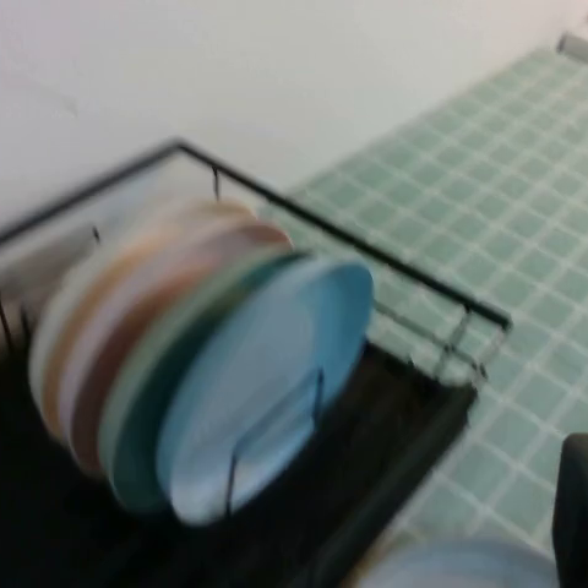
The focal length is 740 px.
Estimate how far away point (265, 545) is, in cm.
45.4
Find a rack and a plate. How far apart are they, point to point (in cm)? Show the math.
Rack: pixel (48, 526), depth ~ 45.1 cm
Plate: pixel (300, 327), depth ~ 45.2 cm
Difference across the image ~ 19.2 cm
Depth difference = 45.2 - 45.1 = 0.1 cm
Straight-line distance = sqrt(difference across the image**2 + depth difference**2) = sqrt(19.2**2 + 0.1**2) = 19.2 cm
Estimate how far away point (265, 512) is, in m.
0.469
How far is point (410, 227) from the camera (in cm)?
71.6
